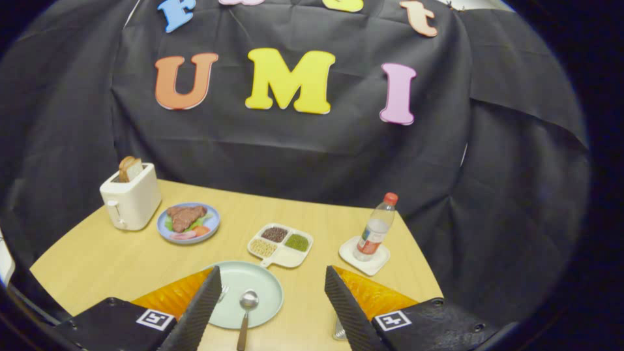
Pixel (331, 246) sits 58 cm from the camera.
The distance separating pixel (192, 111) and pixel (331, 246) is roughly 77 cm.
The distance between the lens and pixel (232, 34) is 60 cm.
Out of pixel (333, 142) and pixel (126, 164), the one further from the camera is pixel (333, 142).
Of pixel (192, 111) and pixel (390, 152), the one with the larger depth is pixel (390, 152).
